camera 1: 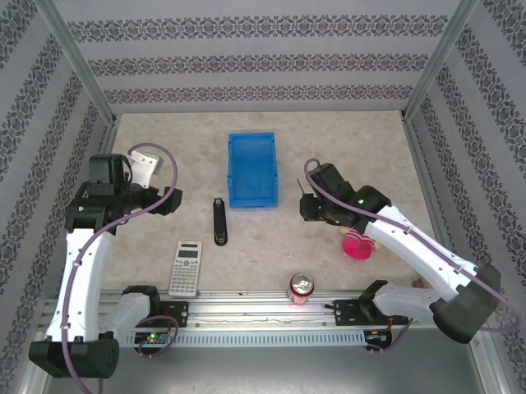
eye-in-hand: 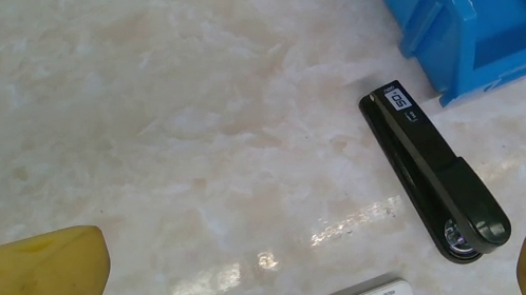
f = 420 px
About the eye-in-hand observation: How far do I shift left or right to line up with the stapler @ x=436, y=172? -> Roughly 0.089 meters right for the stapler @ x=436, y=172.
